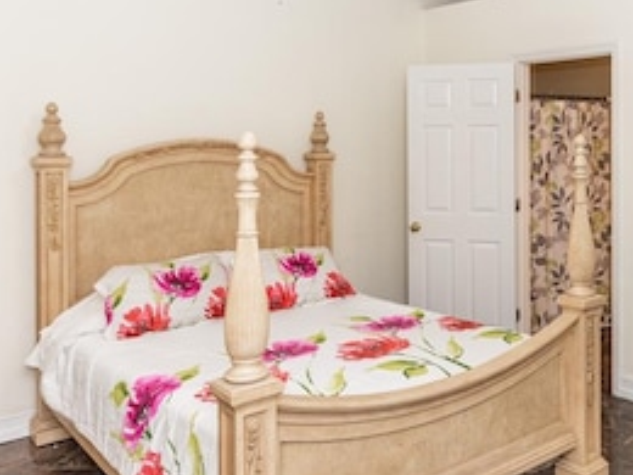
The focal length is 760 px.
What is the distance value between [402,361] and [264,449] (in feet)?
2.87

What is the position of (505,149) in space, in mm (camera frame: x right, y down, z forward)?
(1177, -542, 4632)

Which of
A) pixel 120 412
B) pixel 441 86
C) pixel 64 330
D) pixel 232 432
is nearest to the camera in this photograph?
pixel 232 432

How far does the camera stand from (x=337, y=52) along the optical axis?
5010 millimetres

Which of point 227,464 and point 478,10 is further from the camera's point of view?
point 478,10

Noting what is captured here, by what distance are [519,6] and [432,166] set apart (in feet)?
3.88

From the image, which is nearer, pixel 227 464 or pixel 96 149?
pixel 227 464

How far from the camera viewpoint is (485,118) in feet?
15.3

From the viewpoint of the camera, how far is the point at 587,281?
315 centimetres

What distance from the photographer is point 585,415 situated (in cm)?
316

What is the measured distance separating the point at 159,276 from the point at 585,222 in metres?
2.08

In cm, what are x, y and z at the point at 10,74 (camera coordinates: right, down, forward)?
(-143, -81, 405)

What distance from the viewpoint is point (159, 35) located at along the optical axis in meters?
4.40

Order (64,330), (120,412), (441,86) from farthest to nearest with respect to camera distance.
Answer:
1. (441,86)
2. (64,330)
3. (120,412)

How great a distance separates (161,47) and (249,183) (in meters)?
2.49

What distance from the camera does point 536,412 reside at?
309cm

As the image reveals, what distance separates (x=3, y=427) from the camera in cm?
423

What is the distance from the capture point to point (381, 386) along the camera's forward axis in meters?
2.80

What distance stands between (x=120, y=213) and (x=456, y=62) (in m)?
2.33

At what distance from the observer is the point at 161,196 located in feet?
14.4

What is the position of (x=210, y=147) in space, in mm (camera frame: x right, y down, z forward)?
(-567, -523, 4529)

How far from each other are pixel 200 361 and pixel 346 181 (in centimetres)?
217

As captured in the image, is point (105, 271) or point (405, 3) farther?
point (405, 3)
